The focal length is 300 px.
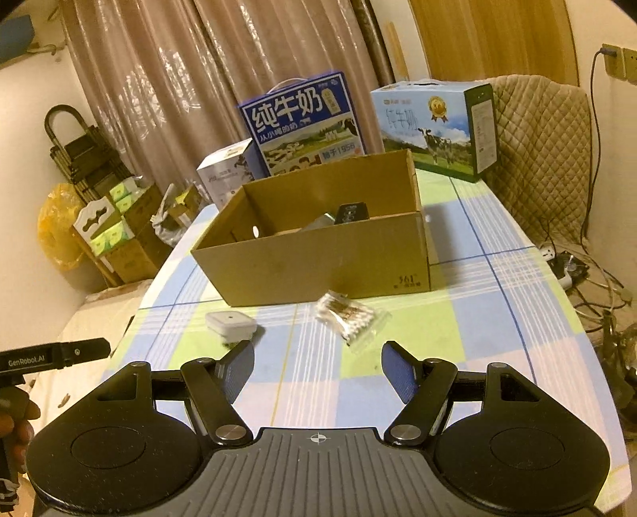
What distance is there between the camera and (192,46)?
1.162 meters

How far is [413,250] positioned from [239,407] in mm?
290

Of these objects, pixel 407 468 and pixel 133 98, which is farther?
pixel 133 98

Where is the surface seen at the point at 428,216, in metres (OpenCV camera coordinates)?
(0.200, -0.107, 0.514)

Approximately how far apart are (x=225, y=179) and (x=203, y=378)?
0.629 metres

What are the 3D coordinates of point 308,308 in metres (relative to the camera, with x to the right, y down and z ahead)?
(-0.016, 0.048, 0.441)

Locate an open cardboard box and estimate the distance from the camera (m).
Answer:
(319, 259), 0.380 m

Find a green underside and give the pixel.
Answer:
(231, 324)

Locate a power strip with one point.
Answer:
(547, 253)

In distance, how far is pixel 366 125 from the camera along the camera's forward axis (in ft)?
4.603

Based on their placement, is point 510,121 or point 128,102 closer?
point 510,121

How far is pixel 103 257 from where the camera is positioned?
1.242 meters

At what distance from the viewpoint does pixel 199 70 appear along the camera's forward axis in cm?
127.5

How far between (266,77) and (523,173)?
131.8 cm

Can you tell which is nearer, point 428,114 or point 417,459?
point 417,459

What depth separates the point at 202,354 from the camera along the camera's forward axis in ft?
1.415

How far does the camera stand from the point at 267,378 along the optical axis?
1.194 feet

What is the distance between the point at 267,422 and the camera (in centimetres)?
31.3

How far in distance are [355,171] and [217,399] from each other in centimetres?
48.9

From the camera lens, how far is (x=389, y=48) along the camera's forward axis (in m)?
1.072
